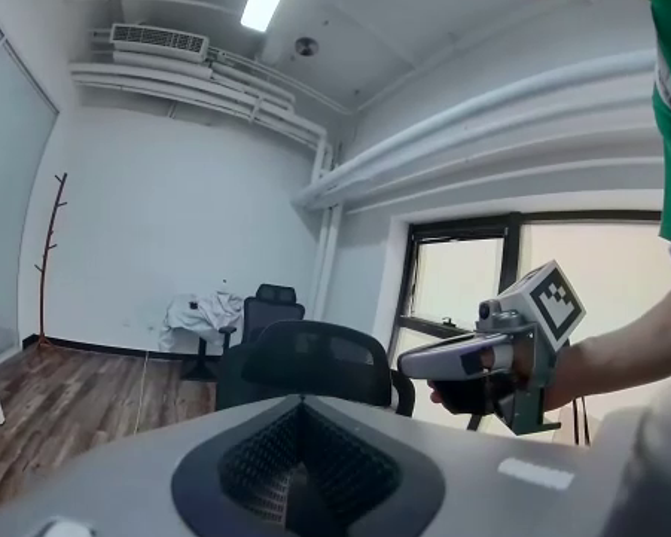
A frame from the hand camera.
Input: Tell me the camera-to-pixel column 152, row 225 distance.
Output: 1.74m
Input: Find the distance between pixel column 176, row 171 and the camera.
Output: 1.85m
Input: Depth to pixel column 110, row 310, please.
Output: 1.50m
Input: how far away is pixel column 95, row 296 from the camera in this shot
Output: 1.41m
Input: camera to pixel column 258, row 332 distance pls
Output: 1.64m
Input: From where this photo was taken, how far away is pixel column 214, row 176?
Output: 2.08m
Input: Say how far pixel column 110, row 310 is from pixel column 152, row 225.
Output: 0.96m
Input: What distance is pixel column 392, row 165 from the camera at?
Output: 1.56m
